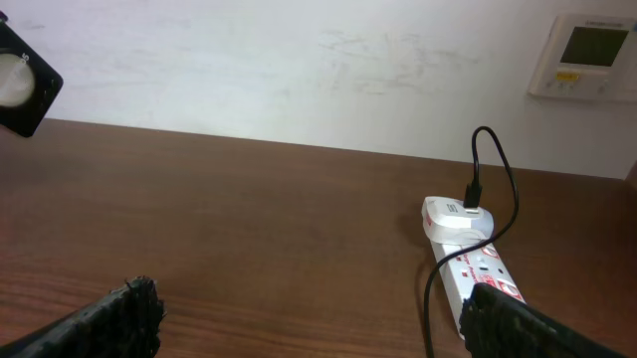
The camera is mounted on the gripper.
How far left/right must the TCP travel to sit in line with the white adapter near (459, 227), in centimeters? My estimate is 15.3 cm right.
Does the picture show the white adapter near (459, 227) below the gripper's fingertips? No.
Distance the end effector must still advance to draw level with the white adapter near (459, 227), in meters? It's 0.222 m.
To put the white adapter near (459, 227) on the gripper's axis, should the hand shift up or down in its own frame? You'd move down.
